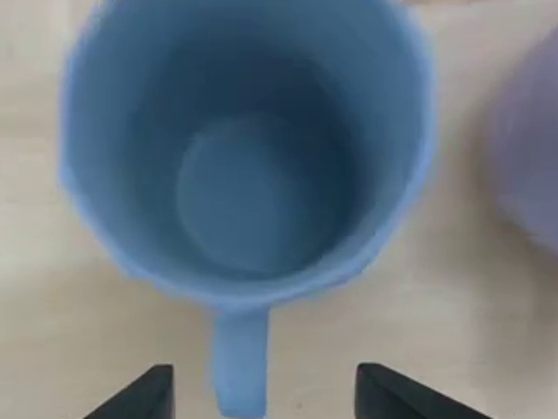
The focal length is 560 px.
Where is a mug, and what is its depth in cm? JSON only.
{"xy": [247, 93], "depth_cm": 20.3}
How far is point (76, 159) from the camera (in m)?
0.132
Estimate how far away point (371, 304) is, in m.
0.217
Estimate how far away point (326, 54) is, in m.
0.163
